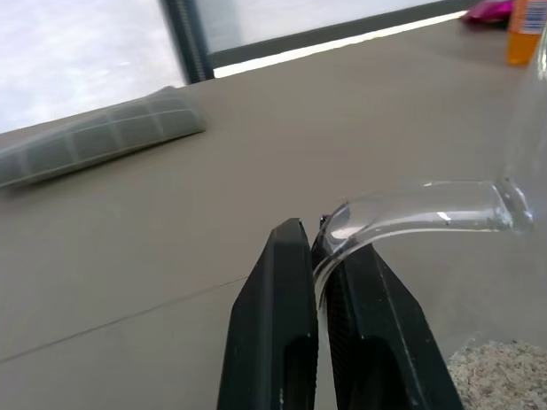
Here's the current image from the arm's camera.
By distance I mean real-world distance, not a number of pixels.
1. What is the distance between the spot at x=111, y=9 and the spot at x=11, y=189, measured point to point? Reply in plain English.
Roughly 16.2 inches.
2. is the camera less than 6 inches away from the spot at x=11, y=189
No
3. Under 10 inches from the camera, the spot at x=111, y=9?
No
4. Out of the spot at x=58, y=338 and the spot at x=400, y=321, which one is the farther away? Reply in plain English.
The farther one is the spot at x=58, y=338.
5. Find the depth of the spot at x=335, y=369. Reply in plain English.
2.8 inches or so.
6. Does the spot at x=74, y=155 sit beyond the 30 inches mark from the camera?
No
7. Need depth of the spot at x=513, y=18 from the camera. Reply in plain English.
Somewhere near 13.8 inches.
